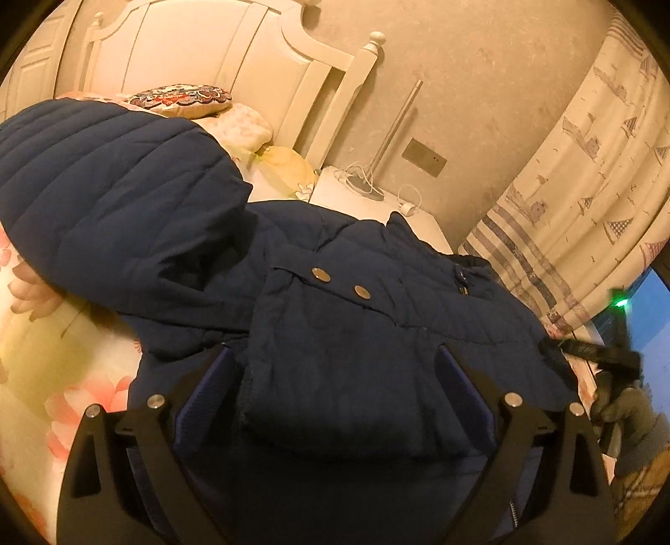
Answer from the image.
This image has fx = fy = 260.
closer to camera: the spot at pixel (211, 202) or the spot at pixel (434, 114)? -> The spot at pixel (211, 202).
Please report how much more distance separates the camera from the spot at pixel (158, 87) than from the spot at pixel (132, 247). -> 17.2 inches.
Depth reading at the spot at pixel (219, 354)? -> 3.7 inches.
